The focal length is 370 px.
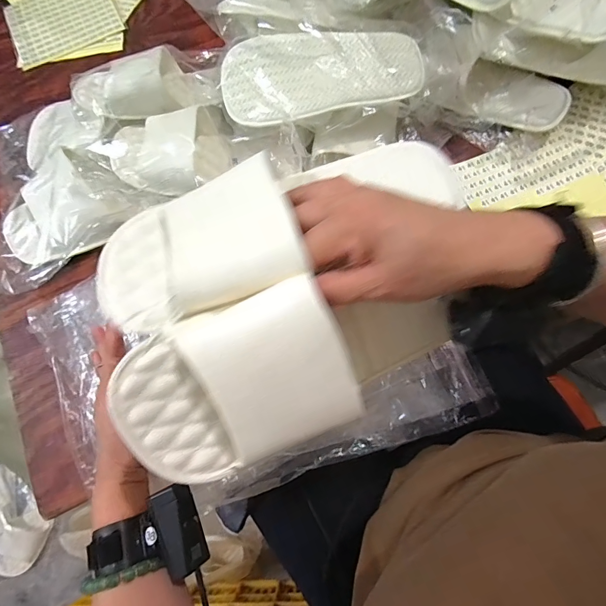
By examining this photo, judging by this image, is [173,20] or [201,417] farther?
[173,20]

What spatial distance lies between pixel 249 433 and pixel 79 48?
2.284 feet

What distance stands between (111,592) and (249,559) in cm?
70.5

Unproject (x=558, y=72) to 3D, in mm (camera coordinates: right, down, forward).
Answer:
(311, -280, 451)

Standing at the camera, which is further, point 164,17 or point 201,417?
point 164,17

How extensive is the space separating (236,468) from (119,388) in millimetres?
95

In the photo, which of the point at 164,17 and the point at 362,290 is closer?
the point at 362,290

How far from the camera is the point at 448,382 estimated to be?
385 mm

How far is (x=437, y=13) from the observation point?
1.515 feet

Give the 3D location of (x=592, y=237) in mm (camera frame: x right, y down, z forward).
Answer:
(171, -39, 220)

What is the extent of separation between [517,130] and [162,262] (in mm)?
469

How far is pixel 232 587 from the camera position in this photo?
0.907 metres

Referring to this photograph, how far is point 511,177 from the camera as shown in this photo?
472 millimetres

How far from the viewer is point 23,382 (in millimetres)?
438

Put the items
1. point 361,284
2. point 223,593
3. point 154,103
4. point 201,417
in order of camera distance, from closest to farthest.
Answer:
1. point 361,284
2. point 201,417
3. point 154,103
4. point 223,593

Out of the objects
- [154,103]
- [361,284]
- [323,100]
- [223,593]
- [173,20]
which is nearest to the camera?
[361,284]

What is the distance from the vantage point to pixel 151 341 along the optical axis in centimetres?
23.0

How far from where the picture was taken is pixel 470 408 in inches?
14.84

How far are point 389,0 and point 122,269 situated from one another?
489 millimetres

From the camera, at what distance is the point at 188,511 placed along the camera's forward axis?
1.051 feet

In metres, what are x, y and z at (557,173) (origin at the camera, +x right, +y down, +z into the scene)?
(0.321, -0.164, 0.469)

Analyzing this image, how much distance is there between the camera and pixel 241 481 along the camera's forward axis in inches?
14.87

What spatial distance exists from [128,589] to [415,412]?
293 mm
